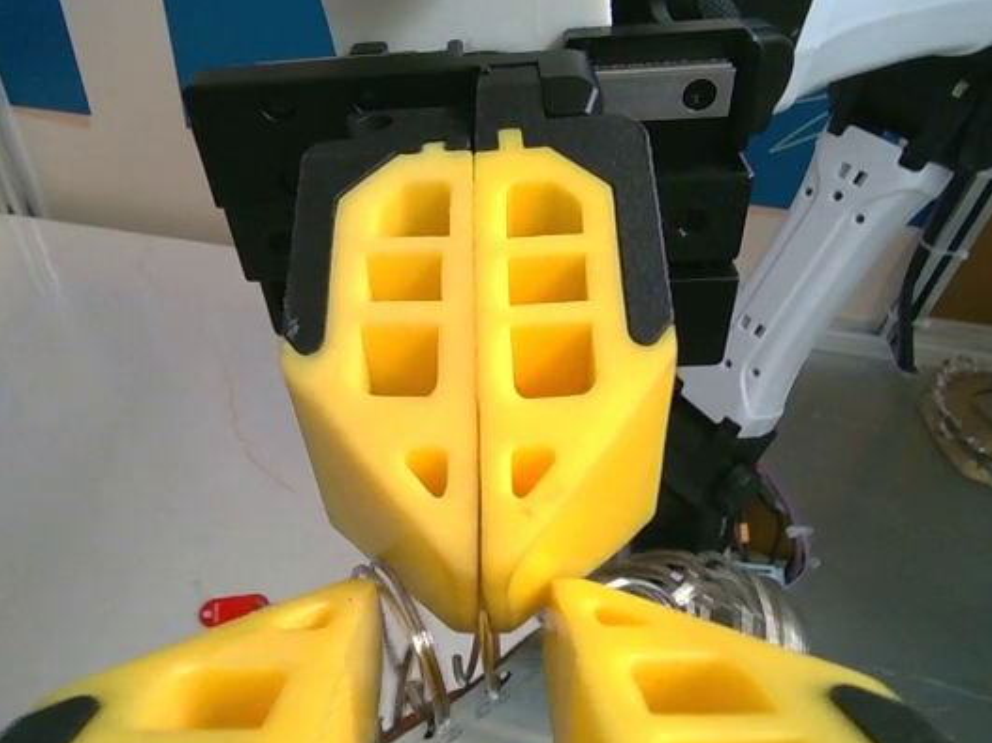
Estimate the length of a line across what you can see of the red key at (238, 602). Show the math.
Actual size ≈ 4.6 cm
Opposite edges: (198, 618), (262, 594)
Apparent size = √((262 − 198)² + (618 − 594)²) = 68 px
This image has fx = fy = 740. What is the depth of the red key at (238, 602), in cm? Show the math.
Distance from the camera = focal length × actual size / apparent size = 740 × 4.6 / 68 = 50.1 cm
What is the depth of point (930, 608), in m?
0.559
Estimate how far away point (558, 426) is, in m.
0.089
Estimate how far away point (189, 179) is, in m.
0.851
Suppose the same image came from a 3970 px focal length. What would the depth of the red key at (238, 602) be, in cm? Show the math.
Distance from the camera = focal length × actual size / apparent size = 3970 × 4.6 / 68 = 268.6 cm
